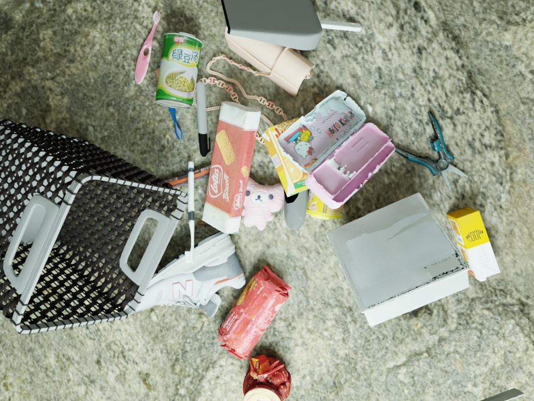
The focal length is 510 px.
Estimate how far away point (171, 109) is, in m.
0.93
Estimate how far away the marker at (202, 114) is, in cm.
92.1
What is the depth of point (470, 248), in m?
0.89
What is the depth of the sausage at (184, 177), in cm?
94.9
